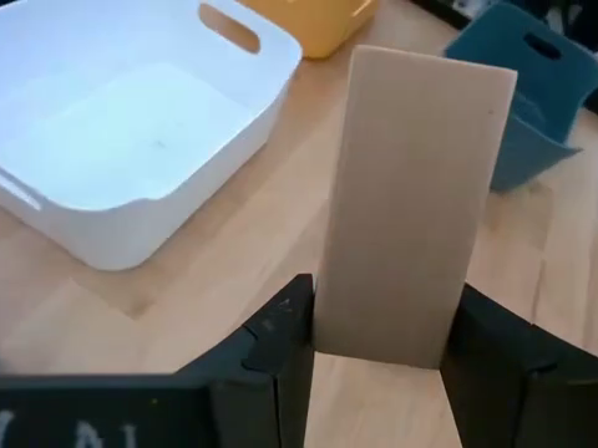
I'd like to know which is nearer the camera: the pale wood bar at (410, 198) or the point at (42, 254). the pale wood bar at (410, 198)
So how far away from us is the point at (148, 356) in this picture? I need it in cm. 23.0 centimeters
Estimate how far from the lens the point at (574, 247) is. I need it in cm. 36.0 centimeters
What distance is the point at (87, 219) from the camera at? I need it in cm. 19.1 centimeters
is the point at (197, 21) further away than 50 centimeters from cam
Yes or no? no
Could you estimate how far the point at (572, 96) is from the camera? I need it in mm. 422 millimeters
